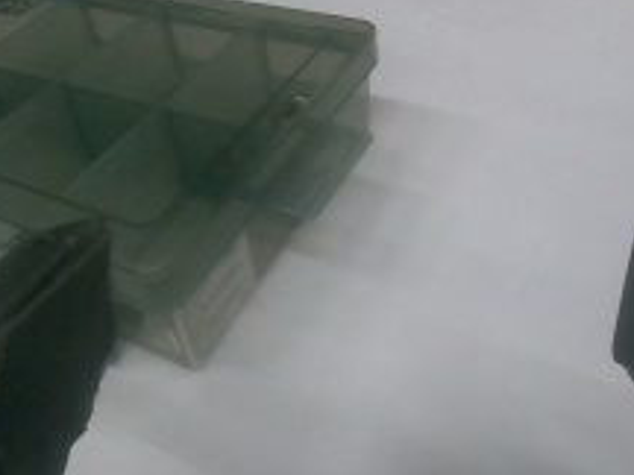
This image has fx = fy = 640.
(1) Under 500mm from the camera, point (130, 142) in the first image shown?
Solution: Yes
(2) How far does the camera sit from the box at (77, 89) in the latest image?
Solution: It's about 229mm away.
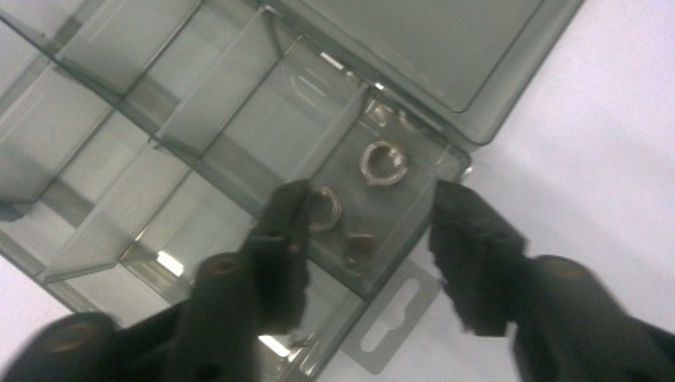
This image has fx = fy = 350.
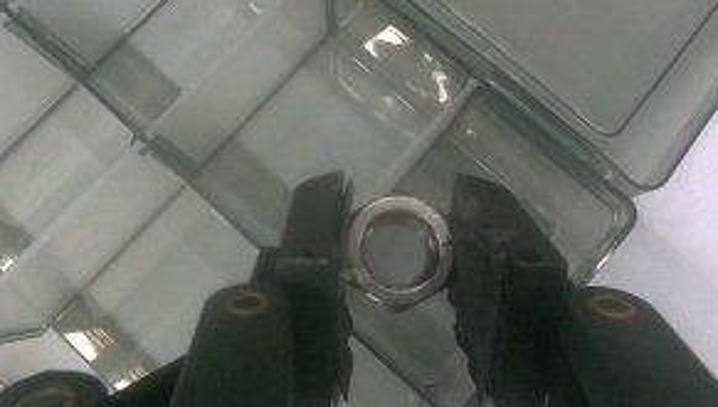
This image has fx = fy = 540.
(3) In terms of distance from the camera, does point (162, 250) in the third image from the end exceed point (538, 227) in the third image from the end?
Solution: No
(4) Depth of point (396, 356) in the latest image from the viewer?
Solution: The depth is 156mm.
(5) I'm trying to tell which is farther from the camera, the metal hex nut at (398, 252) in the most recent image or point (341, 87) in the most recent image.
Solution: point (341, 87) in the most recent image
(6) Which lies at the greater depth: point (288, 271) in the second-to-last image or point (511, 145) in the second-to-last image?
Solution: Point (511, 145) in the second-to-last image, it's more distant.
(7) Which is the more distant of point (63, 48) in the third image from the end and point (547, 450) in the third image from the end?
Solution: Point (63, 48) in the third image from the end is farther.
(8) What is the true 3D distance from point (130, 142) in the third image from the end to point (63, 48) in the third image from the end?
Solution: roughly 112mm
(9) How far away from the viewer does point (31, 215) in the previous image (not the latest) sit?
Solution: Somewhere near 163mm.
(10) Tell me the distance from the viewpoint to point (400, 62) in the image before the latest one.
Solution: Its depth is about 167mm.
